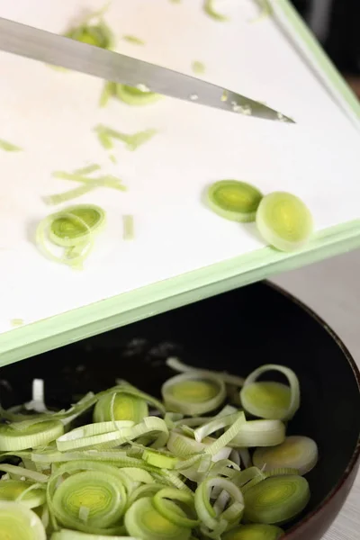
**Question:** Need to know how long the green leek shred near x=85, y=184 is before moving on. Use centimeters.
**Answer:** 3.8 centimeters

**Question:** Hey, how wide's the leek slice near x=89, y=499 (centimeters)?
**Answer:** 3.3 centimeters

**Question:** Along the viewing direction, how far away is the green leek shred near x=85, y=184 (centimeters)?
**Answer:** 49.7 centimeters

